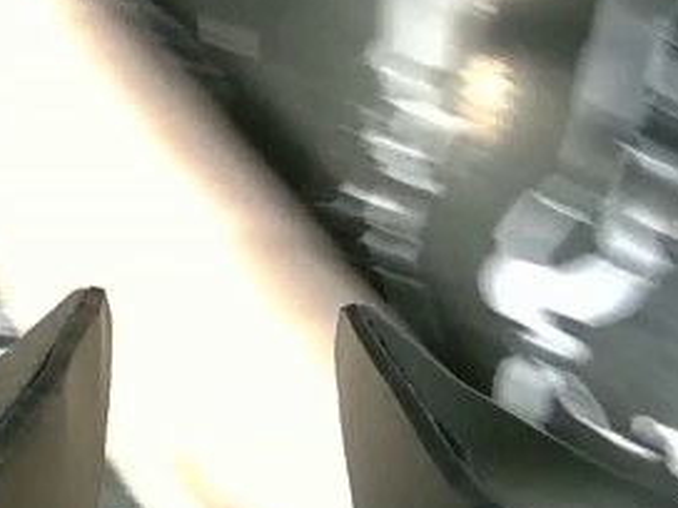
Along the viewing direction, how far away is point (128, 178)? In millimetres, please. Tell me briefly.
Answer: About 200 mm from the camera.
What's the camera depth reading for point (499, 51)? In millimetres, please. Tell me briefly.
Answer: That's 168 mm.
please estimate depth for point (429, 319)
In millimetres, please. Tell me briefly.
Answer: About 206 mm.
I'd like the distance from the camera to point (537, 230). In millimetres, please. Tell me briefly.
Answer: About 182 mm from the camera.
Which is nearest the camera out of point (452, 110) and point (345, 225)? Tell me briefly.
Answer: It's point (452, 110).
